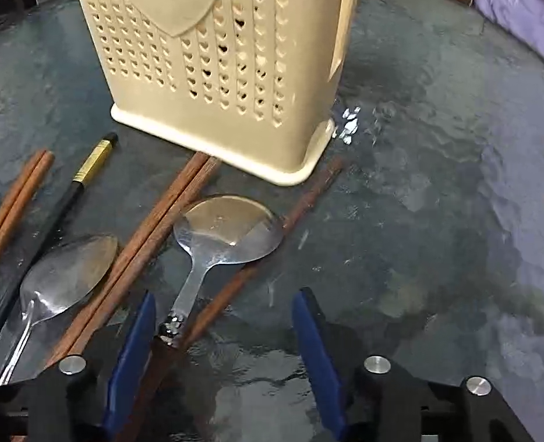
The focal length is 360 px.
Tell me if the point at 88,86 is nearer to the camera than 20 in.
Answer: Yes
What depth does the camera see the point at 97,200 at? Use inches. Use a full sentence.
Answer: The picture puts the point at 97,200 at a depth of 6.7 in.
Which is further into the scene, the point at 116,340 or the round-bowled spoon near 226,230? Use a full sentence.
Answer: Of the point at 116,340 and the round-bowled spoon near 226,230, the camera is farther from the round-bowled spoon near 226,230.
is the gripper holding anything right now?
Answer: no, its fingers are open and nothing looks gripped, though a spoon handle is close to the left finger.
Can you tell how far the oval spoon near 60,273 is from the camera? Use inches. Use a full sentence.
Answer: In camera coordinates, the oval spoon near 60,273 has a depth of 5.2 in.
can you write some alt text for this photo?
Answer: a gripper's open fingers reach toward metal spoons and thin sticks lying on a dark, shiny surface beside a beige perforated container.
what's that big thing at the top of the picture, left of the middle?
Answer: it's a beige plastic container with rows of small holes in its side.
